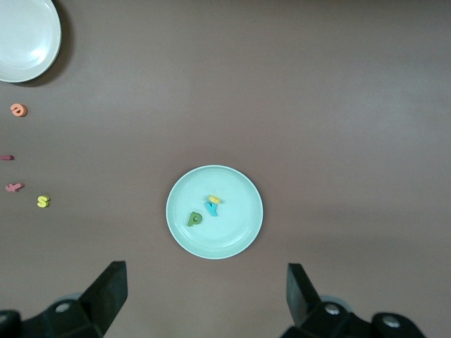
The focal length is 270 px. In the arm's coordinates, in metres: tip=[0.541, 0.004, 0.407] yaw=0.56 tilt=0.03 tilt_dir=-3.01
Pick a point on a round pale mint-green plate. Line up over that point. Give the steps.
Round pale mint-green plate: pixel (221, 236)
Where the gripper would land: (225, 179)
Offset right in the image ~ -0.012 m
Offset up in the image ~ -0.124 m
Image right, in the arm's axes = (cos(yaw), sin(yaw)) = (cos(0.56), sin(0.56)) = (0.847, 0.531)
Image up, in the arm's axes = (-sin(yaw), cos(yaw)) = (-0.531, 0.847)
Move = offset right * image right + offset up * image up = -0.012 * (0.847, 0.531) + (-0.124) * (-0.531, 0.847) = (0.056, -0.111) m
Target = tip + move = (0.541, 0.004) + (0.056, -0.111) = (0.597, -0.107) m
Distance to move = sqrt(0.056**2 + (-0.111)**2) = 0.124 m
Lined up to begin with (within 0.02 m)? 0.124 >= 0.02, so no
